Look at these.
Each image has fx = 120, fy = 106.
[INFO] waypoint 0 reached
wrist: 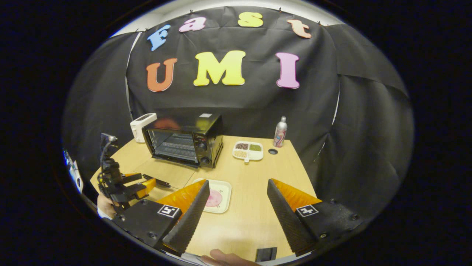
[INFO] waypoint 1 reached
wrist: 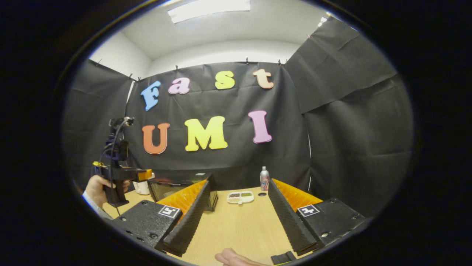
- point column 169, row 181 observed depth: 50.0 centimeters
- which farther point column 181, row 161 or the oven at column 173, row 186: Point column 181, row 161
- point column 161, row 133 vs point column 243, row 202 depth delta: 36.2 centimeters
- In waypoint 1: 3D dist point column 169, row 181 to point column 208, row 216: 28.2 centimeters
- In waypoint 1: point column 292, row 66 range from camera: 98.1 centimeters
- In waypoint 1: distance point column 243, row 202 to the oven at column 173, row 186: 39.4 centimeters
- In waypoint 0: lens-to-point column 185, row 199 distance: 8.9 centimeters
